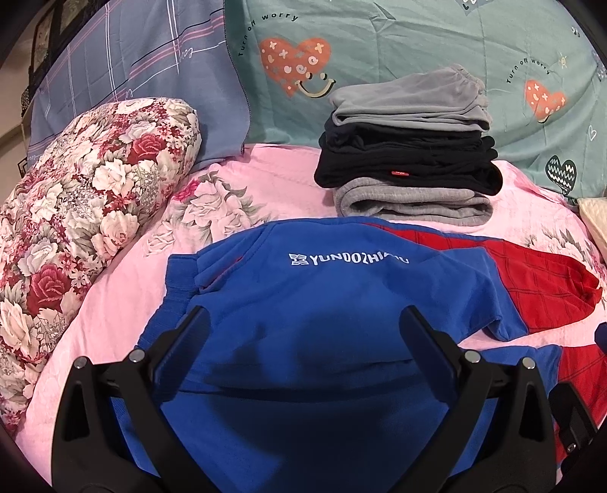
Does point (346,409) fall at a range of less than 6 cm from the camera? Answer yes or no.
no
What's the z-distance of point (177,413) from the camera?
11.0 cm, roughly.
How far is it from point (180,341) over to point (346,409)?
Approximately 11.1 cm.
